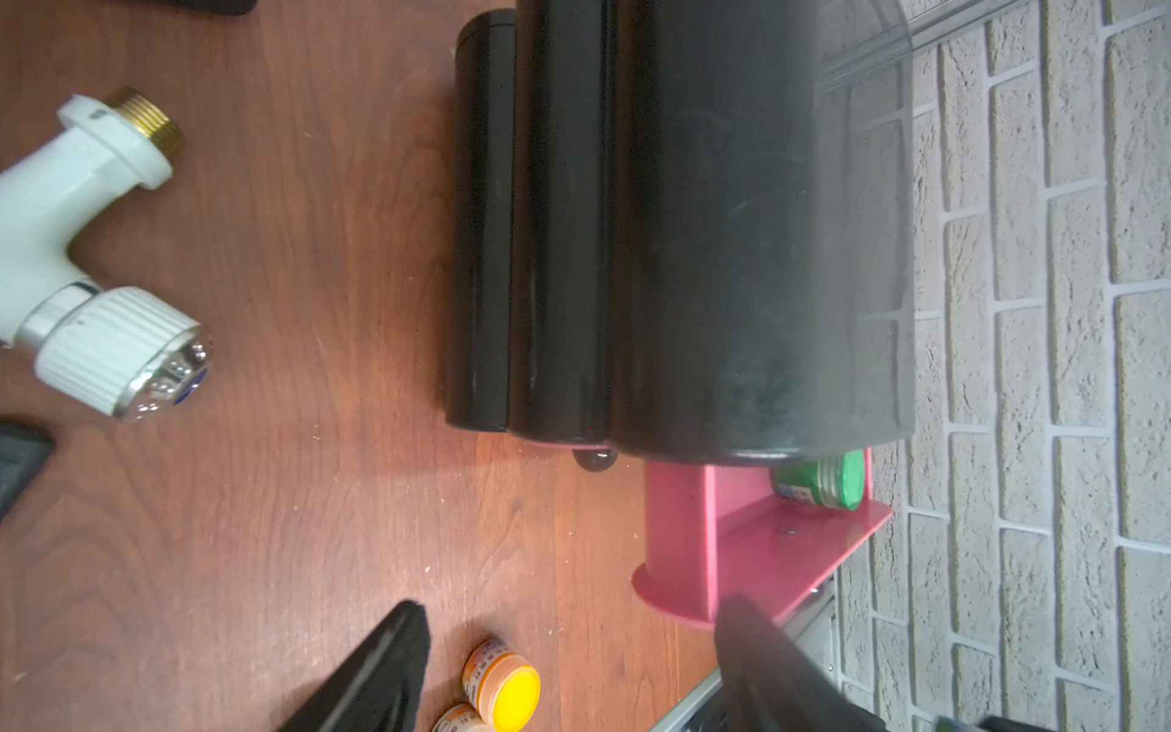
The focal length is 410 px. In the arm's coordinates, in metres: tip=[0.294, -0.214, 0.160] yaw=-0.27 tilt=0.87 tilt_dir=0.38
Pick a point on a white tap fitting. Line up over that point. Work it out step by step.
White tap fitting: at (116, 349)
Spot straight below the gripper: (370, 487)
Error right in the picture ≈ -0.083 m
Error up in the picture ≈ 0.060 m
Picture right, in the arm's axes = (cos(yaw), sin(yaw)) = (cos(-0.27), sin(-0.27)) = (0.964, -0.267)
Picture up, in the arm's axes = (-sin(yaw), cos(yaw)) = (0.267, 0.964)
Move = error right · picture right + error up · picture up = -0.083 · (0.964, -0.267) + 0.060 · (0.267, 0.964) = (-0.064, 0.080) m
Target = tip + move = (0.294, -0.214) + (-0.064, 0.080) = (0.230, -0.134) m
Distance to move = √((-0.064)² + 0.080²) = 0.102 m
Lined up already (within 0.02 m)? 0.102 ≥ 0.02, so no
